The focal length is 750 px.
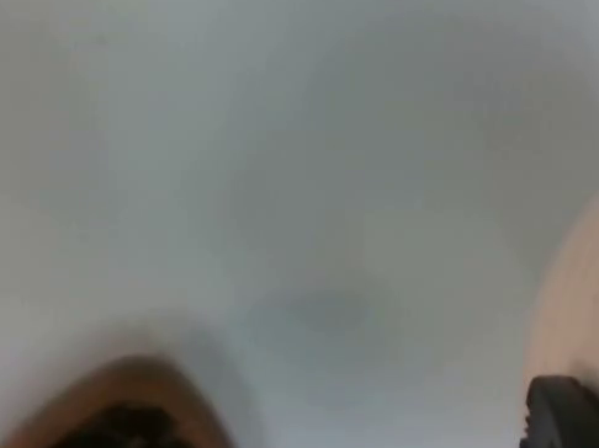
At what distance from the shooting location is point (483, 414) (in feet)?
0.820

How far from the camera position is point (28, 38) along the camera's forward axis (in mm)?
217

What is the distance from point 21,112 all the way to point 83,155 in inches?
0.81

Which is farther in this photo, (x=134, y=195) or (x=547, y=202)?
(x=547, y=202)

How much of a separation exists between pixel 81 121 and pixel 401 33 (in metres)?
0.103

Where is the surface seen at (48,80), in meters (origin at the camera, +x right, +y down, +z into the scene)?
(-0.072, -0.041, 0.219)

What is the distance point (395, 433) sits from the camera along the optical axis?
0.799 feet

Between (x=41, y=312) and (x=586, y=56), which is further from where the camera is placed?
(x=586, y=56)

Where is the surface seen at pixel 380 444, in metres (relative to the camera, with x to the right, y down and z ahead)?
(0.026, 0.071, 0.243)

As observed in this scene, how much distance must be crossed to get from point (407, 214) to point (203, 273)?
0.223ft

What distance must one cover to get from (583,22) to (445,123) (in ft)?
0.197

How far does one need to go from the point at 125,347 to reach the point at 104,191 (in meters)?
0.047

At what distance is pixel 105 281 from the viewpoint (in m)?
0.224

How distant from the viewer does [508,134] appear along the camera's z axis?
9.89 inches

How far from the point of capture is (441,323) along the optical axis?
0.810ft

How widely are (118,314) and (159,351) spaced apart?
1.7 centimetres

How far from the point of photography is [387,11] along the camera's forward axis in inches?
9.50

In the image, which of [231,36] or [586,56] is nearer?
[231,36]

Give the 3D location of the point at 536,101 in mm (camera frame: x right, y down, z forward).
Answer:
(79, -41, 253)

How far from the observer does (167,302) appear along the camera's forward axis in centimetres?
22.8

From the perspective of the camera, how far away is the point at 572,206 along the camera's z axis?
10.10 inches
